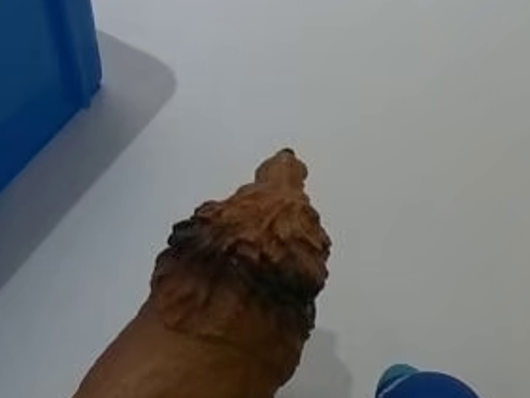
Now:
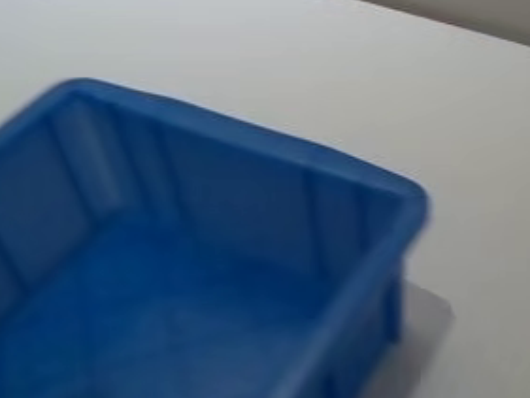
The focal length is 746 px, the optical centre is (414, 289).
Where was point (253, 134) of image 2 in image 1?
out of view
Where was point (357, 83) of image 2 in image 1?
out of view
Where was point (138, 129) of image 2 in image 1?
out of view
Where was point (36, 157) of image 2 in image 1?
out of view
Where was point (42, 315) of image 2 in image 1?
out of view
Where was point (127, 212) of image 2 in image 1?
out of view
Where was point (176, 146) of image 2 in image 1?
out of view
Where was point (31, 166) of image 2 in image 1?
out of view
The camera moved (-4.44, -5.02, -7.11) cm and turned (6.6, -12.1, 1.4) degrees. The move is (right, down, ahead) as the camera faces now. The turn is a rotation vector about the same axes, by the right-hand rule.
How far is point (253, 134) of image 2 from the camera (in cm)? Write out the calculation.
In image 1: out of view, so can't triangulate
Estimated depth ≈ 30.4 cm
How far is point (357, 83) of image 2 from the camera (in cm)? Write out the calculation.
In image 1: out of view, so can't triangulate
Estimated depth ≈ 45.1 cm
